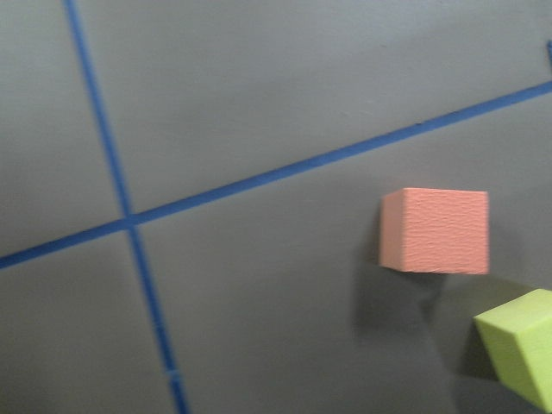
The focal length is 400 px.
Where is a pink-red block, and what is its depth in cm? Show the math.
Location: (434, 228)
Edge pixels: (381, 228), (487, 232)
Span in the image = sqrt((487 - 381)**2 + (232 - 228)**2) = 106 px
Actual span ~ 8.1 cm
Depth = focal length * actual span / span in the image = 400 * 8.1 / 106 = 30.6 cm
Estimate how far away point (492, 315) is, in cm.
33.2
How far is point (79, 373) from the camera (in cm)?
34.1
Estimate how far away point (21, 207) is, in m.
0.352
